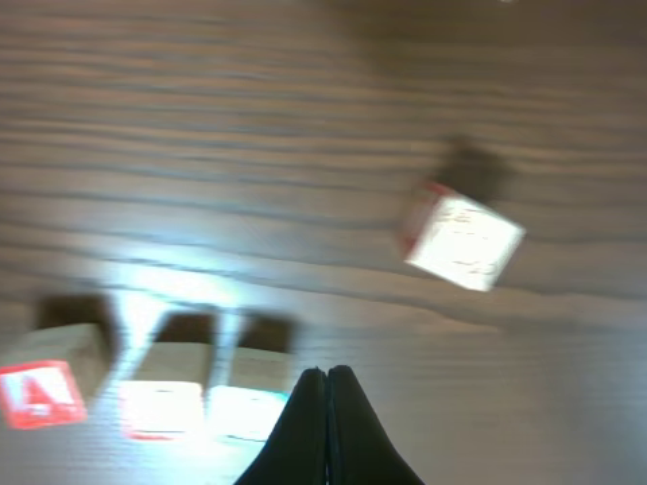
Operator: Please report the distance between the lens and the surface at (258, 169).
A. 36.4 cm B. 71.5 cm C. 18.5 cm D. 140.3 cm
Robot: C
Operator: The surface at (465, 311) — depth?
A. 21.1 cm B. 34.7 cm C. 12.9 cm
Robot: A
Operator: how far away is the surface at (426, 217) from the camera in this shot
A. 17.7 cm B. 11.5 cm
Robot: A
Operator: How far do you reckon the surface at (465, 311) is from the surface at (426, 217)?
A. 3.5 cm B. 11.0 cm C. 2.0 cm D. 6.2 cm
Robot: D
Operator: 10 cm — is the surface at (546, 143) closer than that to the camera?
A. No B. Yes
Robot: A
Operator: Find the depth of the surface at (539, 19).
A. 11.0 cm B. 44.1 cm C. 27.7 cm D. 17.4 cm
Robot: D
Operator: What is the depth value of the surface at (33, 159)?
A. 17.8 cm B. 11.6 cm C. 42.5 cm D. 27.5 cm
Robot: A
